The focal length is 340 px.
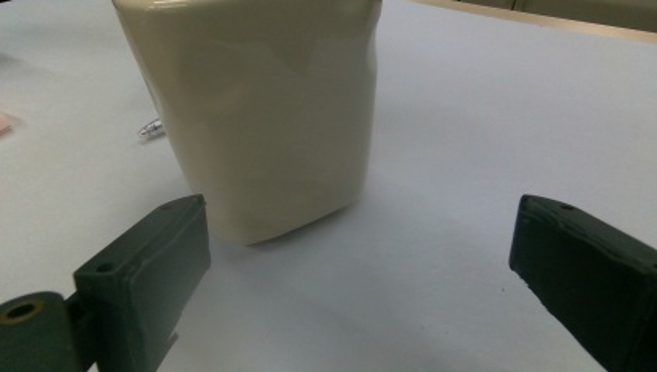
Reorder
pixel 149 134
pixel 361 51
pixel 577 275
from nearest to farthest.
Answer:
pixel 577 275, pixel 361 51, pixel 149 134

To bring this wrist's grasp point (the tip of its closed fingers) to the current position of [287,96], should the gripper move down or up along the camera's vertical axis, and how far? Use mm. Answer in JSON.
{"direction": "up", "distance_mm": 35}

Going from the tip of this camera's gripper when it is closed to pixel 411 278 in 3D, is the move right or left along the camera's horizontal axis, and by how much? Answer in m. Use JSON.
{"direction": "right", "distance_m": 0.027}

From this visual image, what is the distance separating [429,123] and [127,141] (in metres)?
0.197

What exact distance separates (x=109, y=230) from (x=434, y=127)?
19.6cm

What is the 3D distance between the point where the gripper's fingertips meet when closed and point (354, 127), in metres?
0.037

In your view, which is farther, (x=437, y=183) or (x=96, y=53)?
(x=96, y=53)

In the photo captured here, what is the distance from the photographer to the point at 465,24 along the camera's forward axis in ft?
1.138

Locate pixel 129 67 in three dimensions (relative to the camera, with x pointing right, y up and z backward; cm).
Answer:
(-17.1, 10.2, -28.9)

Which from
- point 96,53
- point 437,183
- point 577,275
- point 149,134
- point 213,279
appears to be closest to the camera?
point 577,275

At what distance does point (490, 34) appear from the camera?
32.7cm

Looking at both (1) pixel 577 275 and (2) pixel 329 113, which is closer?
(1) pixel 577 275

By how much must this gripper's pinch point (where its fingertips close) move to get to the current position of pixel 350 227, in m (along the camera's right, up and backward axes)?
(0.003, -0.014, -0.054)

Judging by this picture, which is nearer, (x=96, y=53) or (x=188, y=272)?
(x=188, y=272)

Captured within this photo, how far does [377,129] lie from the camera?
221 millimetres

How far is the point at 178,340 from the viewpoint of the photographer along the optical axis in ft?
0.422

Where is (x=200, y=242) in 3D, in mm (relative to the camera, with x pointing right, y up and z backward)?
(-33, -15, -87)

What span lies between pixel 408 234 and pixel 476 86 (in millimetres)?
158

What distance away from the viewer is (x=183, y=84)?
9.3 centimetres

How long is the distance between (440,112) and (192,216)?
0.196 metres

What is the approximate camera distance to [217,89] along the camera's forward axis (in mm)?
97

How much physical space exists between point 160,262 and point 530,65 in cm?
31.7

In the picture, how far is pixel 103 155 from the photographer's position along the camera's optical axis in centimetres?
20.6

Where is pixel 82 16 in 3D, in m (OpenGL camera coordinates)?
(-0.282, 0.195, -0.385)

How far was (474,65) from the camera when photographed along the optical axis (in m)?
0.283

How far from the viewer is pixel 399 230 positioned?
16.4 cm

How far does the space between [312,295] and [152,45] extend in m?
0.106
